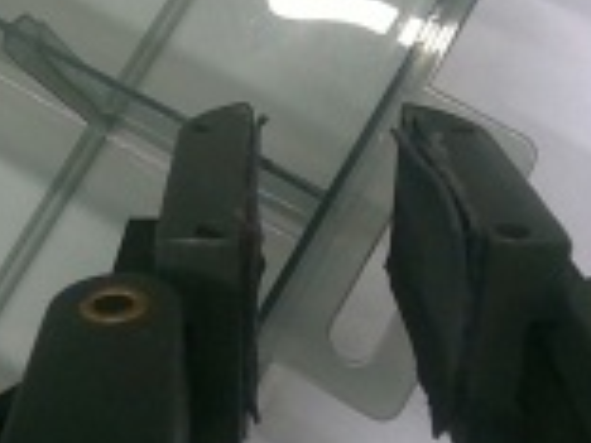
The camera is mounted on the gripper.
(1) Estimate, in the real 3D scene, the distance from the spot at (373, 81) to the spot at (320, 403). Use inches.
Solution: It comes to 2.2 in.
(2) Which of the spot at (388, 70) and the spot at (539, 248) is at the greater distance from the camera?
Solution: My answer is the spot at (388, 70).
(3) Is the spot at (320, 403) in front of the spot at (138, 282), as seen from the camera?
Solution: Nope.
(4) Quick check: how far is the spot at (539, 248) from the spot at (539, 88)? Use inches.
Solution: It comes to 2.9 in.
(5) Give me the depth of the spot at (373, 81). Use inches.
Solution: About 5.7 in from the camera.
